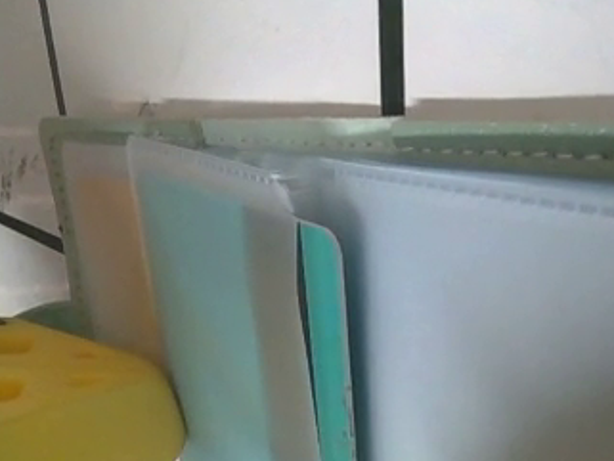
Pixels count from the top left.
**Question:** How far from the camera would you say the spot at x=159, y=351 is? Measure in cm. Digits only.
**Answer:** 13.8

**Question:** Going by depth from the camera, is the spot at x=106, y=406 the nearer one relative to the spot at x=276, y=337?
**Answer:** No.

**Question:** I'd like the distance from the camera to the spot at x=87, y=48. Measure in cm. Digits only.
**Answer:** 15.1

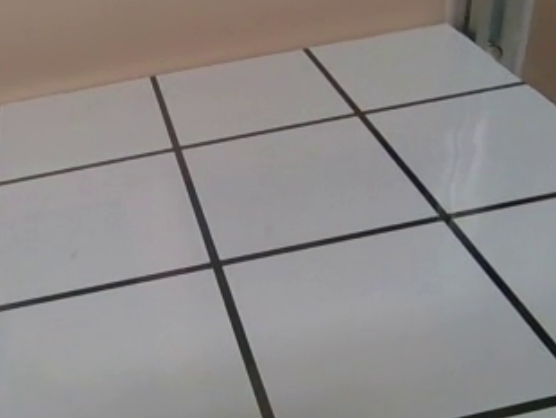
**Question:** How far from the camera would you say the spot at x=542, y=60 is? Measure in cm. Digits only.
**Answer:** 48.8

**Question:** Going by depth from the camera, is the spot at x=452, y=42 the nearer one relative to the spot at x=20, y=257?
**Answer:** No.

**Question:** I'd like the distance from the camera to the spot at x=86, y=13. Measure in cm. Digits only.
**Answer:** 44.9

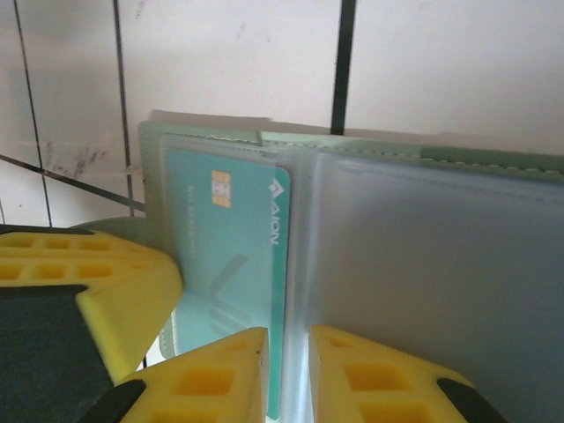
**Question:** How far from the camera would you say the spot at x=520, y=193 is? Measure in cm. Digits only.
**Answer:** 6.5

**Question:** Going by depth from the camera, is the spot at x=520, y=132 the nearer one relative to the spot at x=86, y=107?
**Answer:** Yes.

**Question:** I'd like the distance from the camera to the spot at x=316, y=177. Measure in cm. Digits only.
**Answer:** 9.0

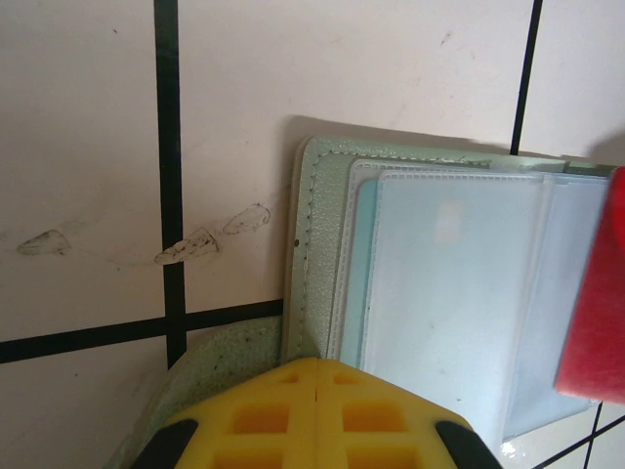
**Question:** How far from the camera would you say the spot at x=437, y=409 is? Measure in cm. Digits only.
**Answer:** 6.7

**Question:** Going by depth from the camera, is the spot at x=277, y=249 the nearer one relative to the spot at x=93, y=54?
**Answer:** No.

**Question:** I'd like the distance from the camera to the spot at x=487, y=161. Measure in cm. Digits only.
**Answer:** 10.8

